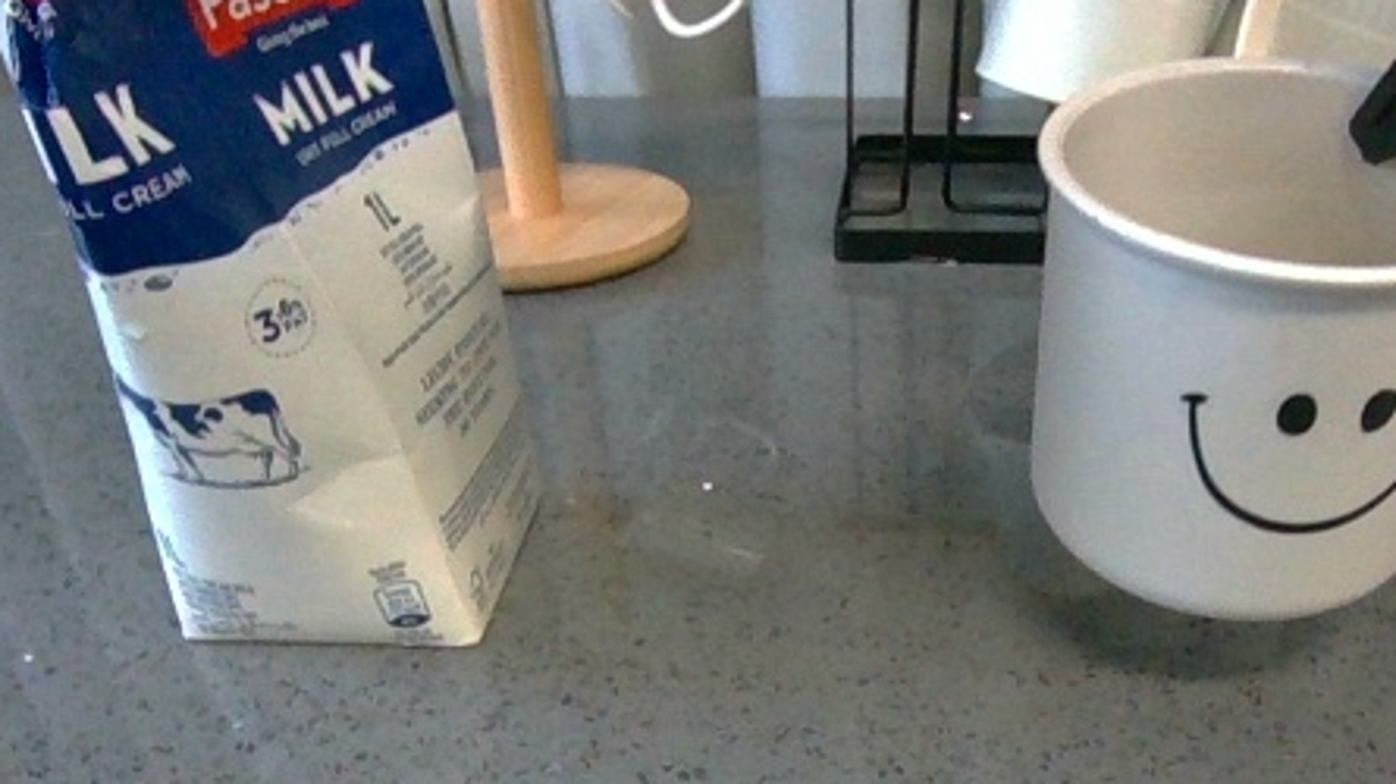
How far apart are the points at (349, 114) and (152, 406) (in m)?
0.076
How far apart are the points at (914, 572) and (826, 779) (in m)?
0.078
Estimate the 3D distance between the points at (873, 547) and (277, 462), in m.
0.152
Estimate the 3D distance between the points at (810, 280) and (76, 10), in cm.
31.6
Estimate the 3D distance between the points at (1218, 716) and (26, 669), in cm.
28.3
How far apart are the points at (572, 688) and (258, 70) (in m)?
0.146
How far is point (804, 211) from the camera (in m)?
0.562
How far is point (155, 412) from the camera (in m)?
0.241
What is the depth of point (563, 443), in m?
0.390
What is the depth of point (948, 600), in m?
0.315
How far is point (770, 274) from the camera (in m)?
0.507
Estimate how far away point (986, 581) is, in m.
0.318
